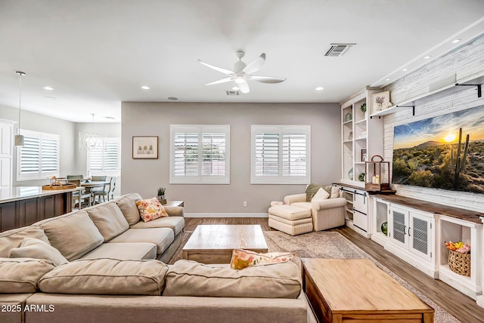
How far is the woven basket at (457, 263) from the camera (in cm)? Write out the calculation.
Endpoints: (459, 252), (459, 274)
Real size ~ 24.7 cm
Size in pixels = 274 - 252 = 22 px
Focal length ~ 230 px
Distance = focal length * real size / size in pixels = 230 * 24.7 / 22 = 258.2 cm
